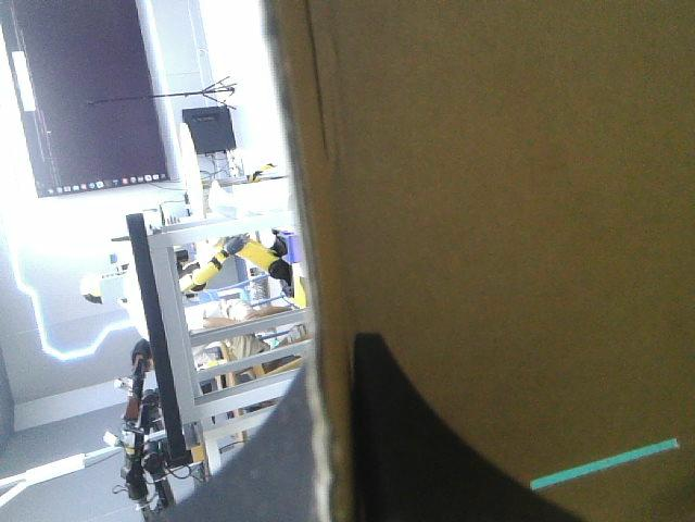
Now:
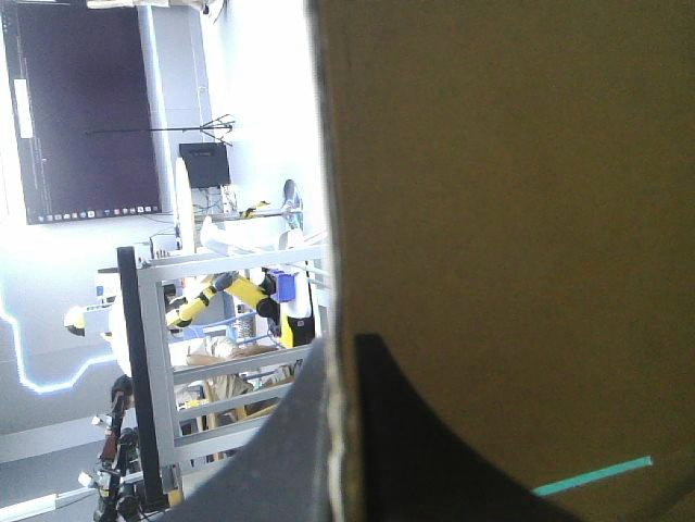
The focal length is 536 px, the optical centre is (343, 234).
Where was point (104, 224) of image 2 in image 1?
[113, 194]
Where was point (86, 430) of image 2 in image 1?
[109, 392]
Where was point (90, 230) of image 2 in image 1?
[100, 199]
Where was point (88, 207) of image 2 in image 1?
[96, 177]
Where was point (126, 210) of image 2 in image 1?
[134, 179]
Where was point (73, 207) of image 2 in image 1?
[81, 178]
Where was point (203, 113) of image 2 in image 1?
[204, 77]
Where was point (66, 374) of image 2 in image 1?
[87, 341]
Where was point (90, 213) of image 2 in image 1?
[99, 184]
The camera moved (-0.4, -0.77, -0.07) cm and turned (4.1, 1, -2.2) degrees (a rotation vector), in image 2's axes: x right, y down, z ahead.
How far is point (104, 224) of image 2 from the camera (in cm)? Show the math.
In image 1: (113, 194)
Lens distortion: small
With the camera's turn undone = (113, 194) rotated by (-4.1, -1, 2.2) degrees = (104, 223)
Parallax in y = 223 - 224 = -1 px, too small to triangulate
Estimated depth ~ 495.2 cm
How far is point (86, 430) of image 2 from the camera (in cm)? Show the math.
In image 1: (109, 392)
Lens distortion: small
With the camera's turn undone = (109, 392) rotated by (-4.1, -1, 2.2) degrees = (85, 426)
Parallax in y = 426 - 430 = -4 px, too small to triangulate
Estimated depth ~ 476.4 cm
